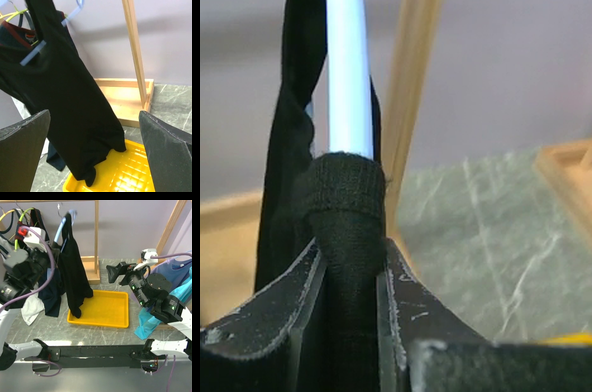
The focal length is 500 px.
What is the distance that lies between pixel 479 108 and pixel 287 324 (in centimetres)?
77.5

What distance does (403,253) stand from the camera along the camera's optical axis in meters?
0.757

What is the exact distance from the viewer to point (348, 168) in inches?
4.92

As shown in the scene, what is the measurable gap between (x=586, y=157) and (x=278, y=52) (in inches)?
23.06

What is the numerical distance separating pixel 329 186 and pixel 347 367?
43 mm

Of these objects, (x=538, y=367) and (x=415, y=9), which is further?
(x=415, y=9)

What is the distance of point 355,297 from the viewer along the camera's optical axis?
11.5 centimetres

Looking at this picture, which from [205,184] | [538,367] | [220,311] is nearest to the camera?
[538,367]

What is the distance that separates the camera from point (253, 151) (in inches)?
28.24

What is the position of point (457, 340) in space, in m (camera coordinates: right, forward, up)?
(0.009, 0.074, -0.022)

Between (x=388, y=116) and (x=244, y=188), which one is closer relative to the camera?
(x=388, y=116)

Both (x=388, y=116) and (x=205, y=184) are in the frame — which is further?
(x=205, y=184)

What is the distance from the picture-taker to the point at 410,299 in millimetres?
95

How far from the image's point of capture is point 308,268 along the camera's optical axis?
0.365 ft

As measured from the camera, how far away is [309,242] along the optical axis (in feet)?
0.424

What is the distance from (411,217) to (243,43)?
0.373m

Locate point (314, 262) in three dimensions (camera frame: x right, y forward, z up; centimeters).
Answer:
(-1.9, 11.7, -1.6)

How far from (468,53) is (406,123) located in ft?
0.848

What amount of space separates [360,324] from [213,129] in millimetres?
612

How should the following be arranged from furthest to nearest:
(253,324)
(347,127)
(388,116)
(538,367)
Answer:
1. (388,116)
2. (347,127)
3. (253,324)
4. (538,367)

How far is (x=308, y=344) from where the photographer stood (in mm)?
82

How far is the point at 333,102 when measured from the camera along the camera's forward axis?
0.135m

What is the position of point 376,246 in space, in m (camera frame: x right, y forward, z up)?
(-0.005, 0.123, -0.013)
